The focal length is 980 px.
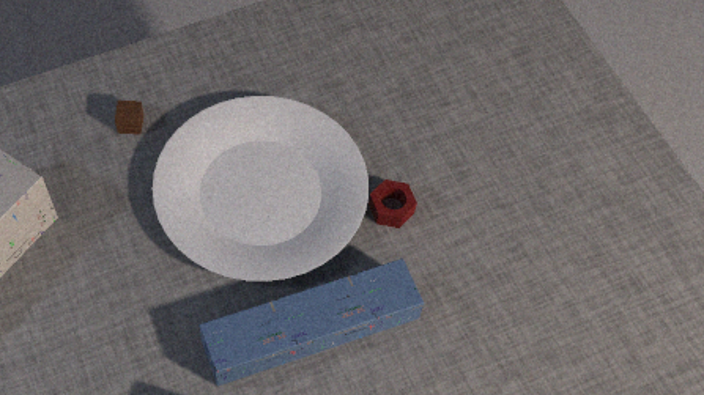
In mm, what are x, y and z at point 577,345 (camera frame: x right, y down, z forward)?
(198, 132, 891)

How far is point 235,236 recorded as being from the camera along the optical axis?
914 millimetres

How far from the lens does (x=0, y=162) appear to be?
85.3cm

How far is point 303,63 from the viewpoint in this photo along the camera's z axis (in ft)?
3.373

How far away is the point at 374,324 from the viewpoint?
86.0 centimetres

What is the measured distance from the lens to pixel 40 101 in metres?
0.980

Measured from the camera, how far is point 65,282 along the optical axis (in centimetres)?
88.0

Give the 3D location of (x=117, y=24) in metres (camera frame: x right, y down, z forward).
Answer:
(-0.471, -0.348, 1.945)

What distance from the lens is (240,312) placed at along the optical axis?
84.2 cm

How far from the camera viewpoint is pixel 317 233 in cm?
91.7

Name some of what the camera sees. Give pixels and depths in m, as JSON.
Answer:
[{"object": "box", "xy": [311, 321], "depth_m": 0.843}, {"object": "plate", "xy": [260, 188], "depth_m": 0.943}]
